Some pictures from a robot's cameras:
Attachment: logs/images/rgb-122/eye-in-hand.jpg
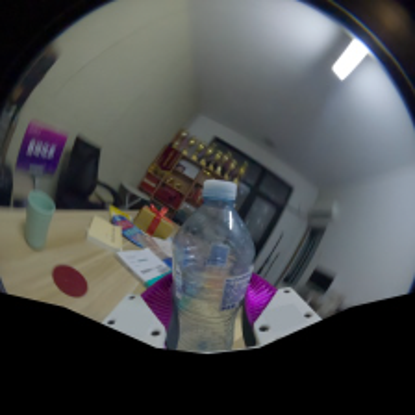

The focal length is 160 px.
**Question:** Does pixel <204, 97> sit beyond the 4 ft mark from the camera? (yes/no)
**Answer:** Yes

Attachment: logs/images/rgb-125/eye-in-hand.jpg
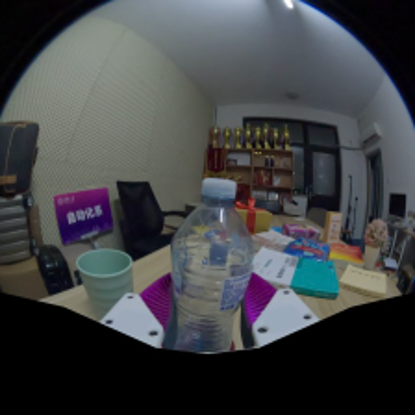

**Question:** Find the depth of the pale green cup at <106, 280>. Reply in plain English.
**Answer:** Estimated at 0.5 ft.

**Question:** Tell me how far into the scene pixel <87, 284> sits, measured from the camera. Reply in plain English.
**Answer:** Pixel <87, 284> sits about 0.4 ft away.

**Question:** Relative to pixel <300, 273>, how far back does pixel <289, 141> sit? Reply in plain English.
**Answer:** by 8.9 ft

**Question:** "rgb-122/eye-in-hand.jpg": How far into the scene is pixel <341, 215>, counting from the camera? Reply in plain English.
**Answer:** The camera is 7.8 ft from pixel <341, 215>.

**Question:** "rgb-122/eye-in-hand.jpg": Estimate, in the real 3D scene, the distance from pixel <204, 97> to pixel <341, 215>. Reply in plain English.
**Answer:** They're about 12.1 ft apart.

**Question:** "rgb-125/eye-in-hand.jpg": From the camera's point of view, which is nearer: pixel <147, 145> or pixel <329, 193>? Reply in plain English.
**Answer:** Pixel <147, 145>, I think.

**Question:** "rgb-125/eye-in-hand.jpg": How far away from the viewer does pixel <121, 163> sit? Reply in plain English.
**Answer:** Depth: 4.9 ft.

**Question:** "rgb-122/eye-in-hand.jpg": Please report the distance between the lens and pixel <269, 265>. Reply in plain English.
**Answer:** It's about 12.1 ft away.

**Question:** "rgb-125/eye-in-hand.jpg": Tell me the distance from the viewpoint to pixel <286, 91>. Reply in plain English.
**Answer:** 7.6 ft.

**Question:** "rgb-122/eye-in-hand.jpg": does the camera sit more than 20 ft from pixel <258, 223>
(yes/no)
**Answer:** No

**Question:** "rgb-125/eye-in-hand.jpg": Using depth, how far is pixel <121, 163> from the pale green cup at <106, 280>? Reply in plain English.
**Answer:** I'd say 5.5 ft.

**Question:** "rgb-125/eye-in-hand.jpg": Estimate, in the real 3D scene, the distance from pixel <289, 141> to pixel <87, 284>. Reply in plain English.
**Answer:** 12.5 ft or so.

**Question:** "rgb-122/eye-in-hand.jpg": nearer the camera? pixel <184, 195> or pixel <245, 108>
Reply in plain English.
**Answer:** Pixel <245, 108> is the nearer one.

